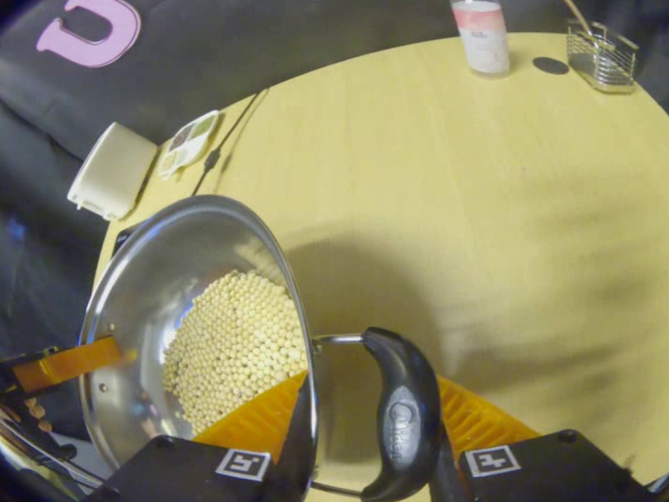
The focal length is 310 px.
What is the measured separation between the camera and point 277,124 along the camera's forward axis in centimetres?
45.6

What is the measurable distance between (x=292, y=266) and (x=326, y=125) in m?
0.238

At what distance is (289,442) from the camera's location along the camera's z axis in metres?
0.082

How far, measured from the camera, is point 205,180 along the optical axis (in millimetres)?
483

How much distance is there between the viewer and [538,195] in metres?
0.231

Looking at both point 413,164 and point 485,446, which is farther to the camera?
point 413,164

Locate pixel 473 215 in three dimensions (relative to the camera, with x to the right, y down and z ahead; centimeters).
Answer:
(12.8, -3.8, 25.5)

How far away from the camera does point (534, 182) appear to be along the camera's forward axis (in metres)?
0.237

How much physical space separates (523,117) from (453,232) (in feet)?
0.633

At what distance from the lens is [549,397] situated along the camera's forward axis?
0.534ft

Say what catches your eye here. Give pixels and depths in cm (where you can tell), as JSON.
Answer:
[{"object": "wire basket", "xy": [603, 56]}, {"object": "bottle", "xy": [479, 28]}, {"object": "pot", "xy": [173, 285], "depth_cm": 24.6}]

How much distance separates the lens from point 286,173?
392 millimetres

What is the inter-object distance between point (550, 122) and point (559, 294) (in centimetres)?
22.6

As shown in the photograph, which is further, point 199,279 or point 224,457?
point 199,279

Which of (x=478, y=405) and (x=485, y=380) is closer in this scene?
(x=478, y=405)

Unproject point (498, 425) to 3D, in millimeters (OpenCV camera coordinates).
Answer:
(56, 71, 78)

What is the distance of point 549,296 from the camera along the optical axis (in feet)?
0.646

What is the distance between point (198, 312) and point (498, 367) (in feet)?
0.839
